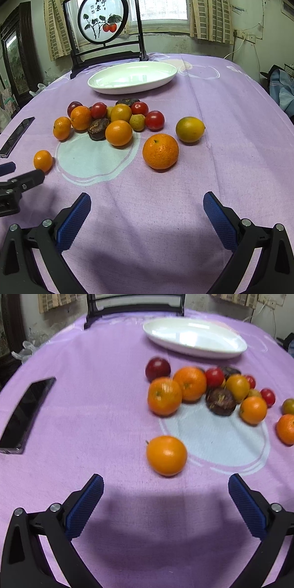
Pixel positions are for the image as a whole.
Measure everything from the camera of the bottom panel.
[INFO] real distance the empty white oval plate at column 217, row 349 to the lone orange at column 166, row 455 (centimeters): 20.9
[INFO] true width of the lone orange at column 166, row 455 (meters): 0.033
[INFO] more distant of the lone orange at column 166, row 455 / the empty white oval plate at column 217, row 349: empty white oval plate
